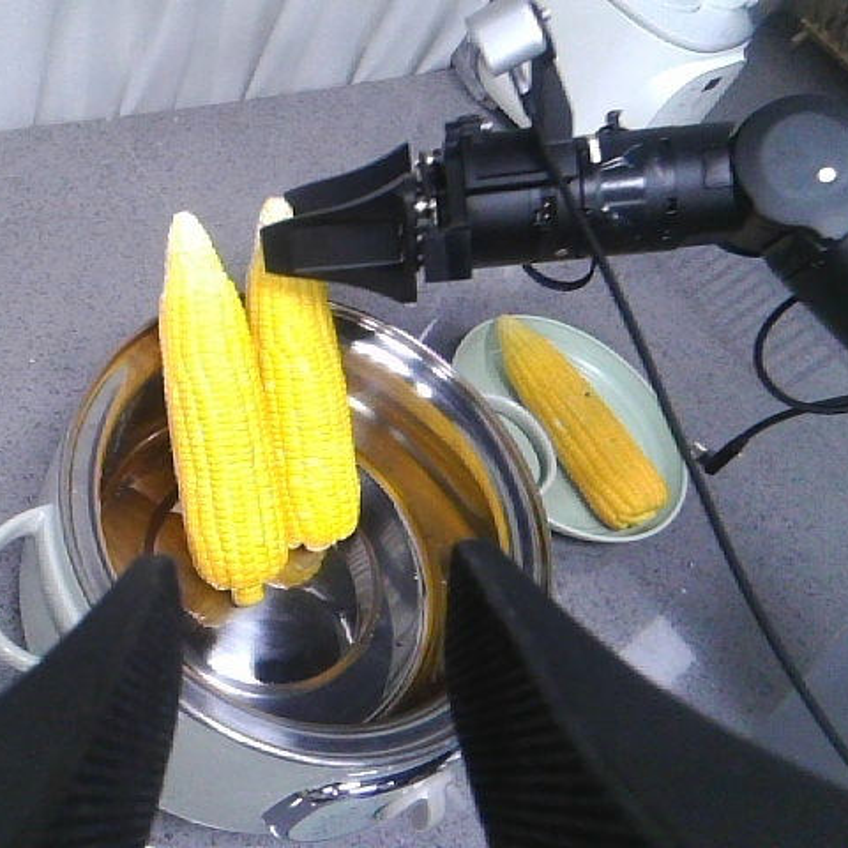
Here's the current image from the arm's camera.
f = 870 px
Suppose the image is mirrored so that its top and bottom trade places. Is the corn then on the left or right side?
right
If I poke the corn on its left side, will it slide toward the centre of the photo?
no
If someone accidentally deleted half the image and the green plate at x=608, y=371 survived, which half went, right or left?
left
